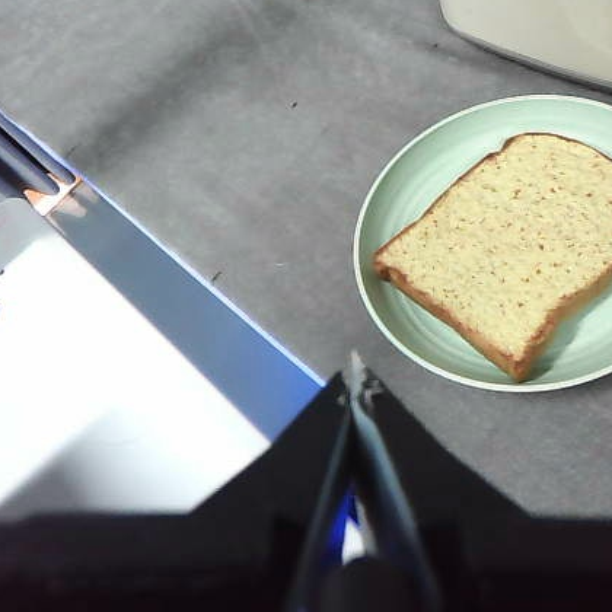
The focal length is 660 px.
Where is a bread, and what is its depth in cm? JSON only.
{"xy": [536, 226], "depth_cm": 37.7}
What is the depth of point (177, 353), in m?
0.436
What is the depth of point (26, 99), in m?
0.630
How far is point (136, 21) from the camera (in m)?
0.641
